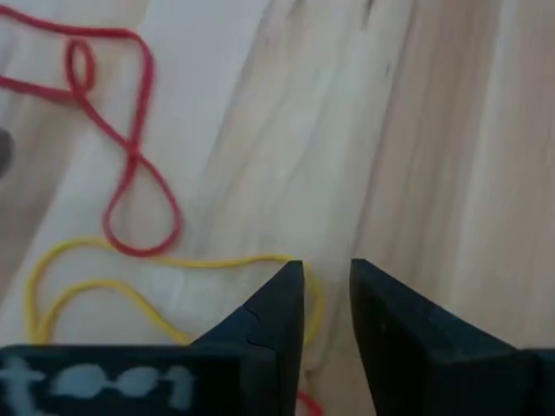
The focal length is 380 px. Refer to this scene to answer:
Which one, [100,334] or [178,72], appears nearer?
[100,334]

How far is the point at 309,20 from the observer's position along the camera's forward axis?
14.1cm

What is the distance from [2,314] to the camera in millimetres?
116

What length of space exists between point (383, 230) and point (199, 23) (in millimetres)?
102

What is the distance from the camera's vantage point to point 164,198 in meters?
0.12

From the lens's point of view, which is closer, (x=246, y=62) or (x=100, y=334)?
(x=100, y=334)

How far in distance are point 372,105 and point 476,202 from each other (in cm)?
4.9

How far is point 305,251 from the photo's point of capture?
11.9 centimetres

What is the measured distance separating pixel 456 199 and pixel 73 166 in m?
0.13

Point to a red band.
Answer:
[115,134]

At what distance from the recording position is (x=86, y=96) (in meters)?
0.14

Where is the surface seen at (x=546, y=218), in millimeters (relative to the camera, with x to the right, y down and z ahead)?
(90, 4, 120)

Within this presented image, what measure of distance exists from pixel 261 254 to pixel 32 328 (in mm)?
72

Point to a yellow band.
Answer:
(155,260)

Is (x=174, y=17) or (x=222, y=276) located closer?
(x=222, y=276)

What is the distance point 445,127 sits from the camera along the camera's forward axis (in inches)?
5.07

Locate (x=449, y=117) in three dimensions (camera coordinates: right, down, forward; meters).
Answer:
(0.061, -0.032, 0.130)

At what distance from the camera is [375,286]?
0.280 feet

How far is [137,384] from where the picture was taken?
36 millimetres
